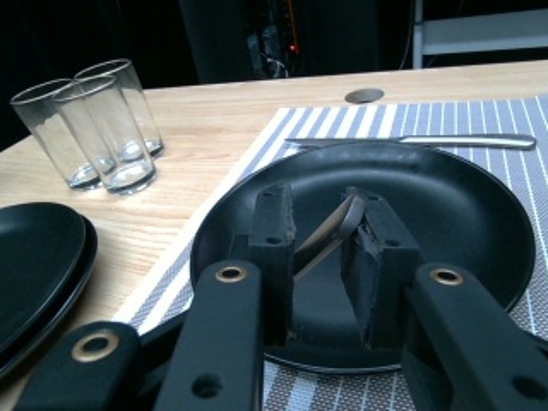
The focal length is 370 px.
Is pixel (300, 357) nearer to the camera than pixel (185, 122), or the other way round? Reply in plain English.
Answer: The closer one is pixel (300, 357).
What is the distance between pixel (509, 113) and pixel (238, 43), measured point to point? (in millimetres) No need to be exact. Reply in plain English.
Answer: The distance is about 1388 millimeters.
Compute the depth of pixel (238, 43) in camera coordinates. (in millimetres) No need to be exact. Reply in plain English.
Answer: Looks like 1559 millimeters.
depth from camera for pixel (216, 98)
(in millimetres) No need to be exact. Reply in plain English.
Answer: That's 588 millimeters.
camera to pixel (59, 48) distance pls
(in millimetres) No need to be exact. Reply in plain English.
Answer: 1369 millimeters from the camera.
